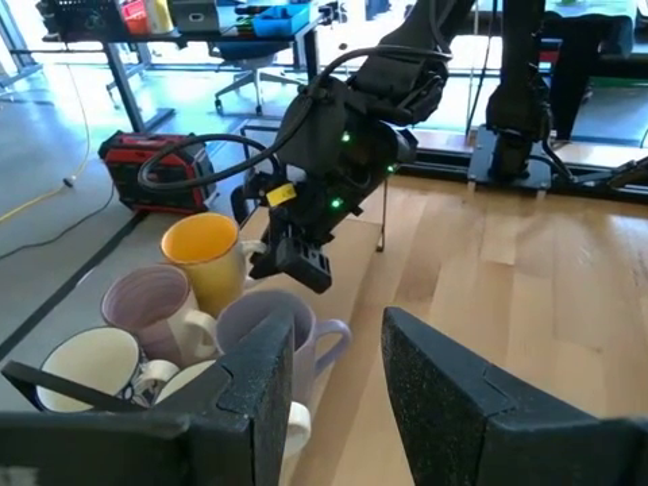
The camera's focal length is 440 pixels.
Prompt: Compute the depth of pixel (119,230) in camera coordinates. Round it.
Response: about 85 inches

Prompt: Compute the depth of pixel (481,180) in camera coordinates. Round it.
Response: about 29 inches

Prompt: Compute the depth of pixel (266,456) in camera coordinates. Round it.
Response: about 3 inches

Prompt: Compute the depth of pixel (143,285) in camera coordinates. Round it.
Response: about 17 inches

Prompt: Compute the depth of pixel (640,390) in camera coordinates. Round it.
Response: about 18 inches

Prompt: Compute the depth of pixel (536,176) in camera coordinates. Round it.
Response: about 29 inches

